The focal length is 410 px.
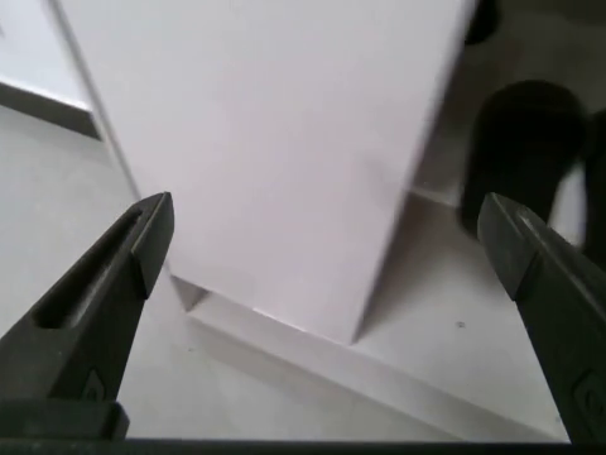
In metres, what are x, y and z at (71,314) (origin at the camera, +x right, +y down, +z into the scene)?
(-0.048, 0.018, 0.085)

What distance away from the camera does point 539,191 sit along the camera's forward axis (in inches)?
14.02

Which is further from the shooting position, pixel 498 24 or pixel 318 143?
pixel 498 24

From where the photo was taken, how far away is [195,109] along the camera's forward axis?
31.4 cm

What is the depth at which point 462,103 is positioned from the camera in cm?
45.8

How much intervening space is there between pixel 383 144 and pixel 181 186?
0.21 metres

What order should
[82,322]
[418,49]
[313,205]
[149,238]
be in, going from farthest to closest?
[313,205] > [418,49] > [149,238] > [82,322]

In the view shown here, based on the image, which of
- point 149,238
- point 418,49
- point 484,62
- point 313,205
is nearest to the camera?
point 149,238

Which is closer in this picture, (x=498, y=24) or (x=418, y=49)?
(x=418, y=49)

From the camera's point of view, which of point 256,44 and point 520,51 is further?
point 520,51

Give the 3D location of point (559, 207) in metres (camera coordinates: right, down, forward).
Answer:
(0.226, -0.017, 0.360)

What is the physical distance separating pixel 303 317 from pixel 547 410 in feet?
0.99

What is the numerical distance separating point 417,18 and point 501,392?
449 millimetres

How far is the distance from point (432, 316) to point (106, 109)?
44.6cm

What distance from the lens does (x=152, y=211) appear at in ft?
0.38

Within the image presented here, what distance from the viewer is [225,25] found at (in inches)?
9.88

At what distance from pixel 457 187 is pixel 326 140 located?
0.529 feet

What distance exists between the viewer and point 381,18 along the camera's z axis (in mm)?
213

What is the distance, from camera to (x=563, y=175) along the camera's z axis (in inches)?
14.36

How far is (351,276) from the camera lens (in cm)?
39.8

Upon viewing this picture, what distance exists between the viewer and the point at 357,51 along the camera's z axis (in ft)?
0.76

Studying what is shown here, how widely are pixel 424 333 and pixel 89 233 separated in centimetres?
63.1

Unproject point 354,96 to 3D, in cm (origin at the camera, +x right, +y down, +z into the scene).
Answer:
(3.1, -8.0, 25.2)
